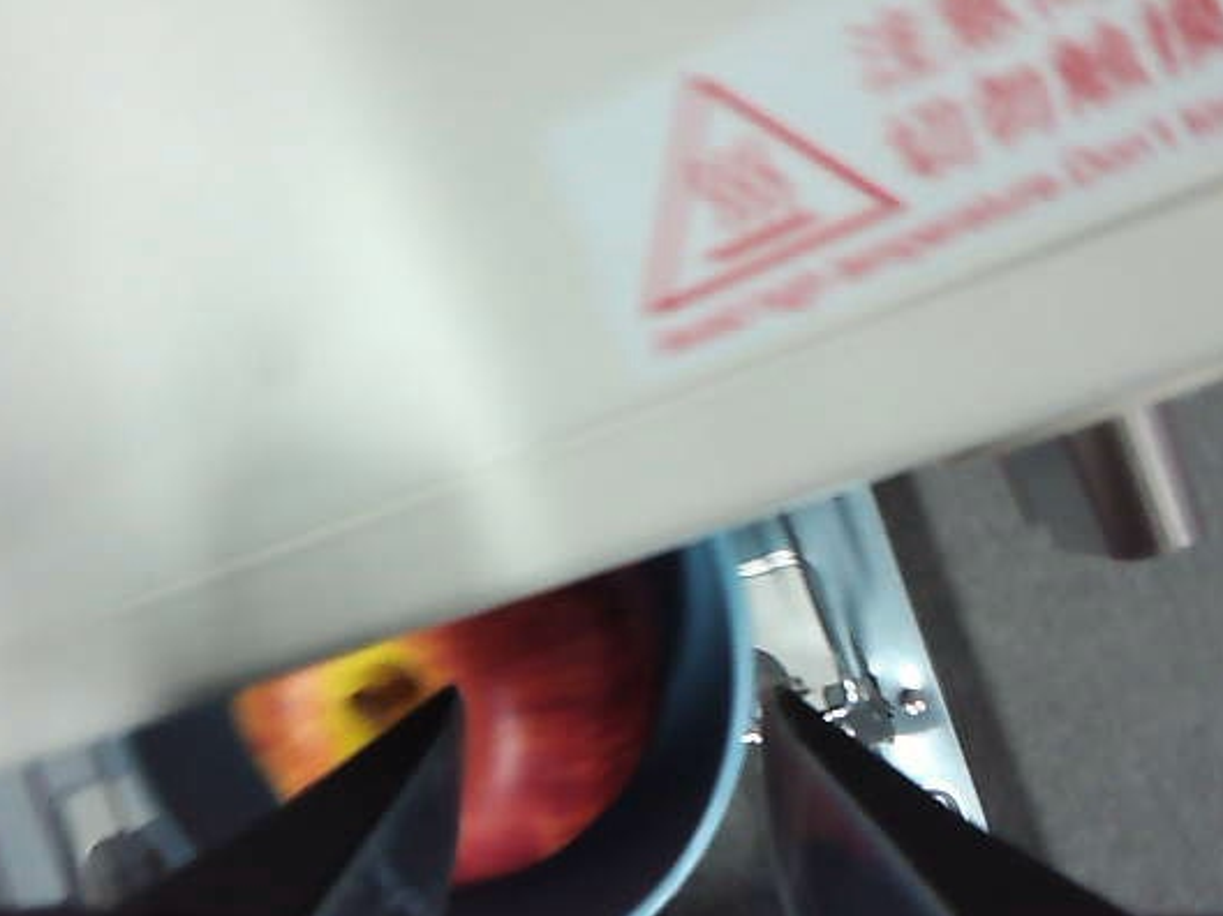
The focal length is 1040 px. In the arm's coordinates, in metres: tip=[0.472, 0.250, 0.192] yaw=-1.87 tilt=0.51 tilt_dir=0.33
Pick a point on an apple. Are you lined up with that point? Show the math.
Apple: at (535, 725)
Going straight down, the gripper lands at: (697, 678)
Error right in the image ≈ -0.022 m
Error up in the image ≈ -0.007 m
Image right, in the arm's axes = (cos(yaw), sin(yaw)) = (cos(-1.87), sin(-1.87)) = (-0.295, -0.956)
Image up, in the arm's axes = (-sin(yaw), cos(yaw)) = (0.956, -0.295)
Move = error right × image right + error up × image up = -0.022 × (-0.295, -0.956) + (-0.007) × (0.956, -0.295) = (0.000, 0.023) m
New position = tip + move = (0.472, 0.250) + (0.000, 0.023) = (0.472, 0.273) m
Length of the move = √(0.000² + 0.023²) = 0.023 m
Lined up (within 0.02 m)? 0.023 ≥ 0.02, so no
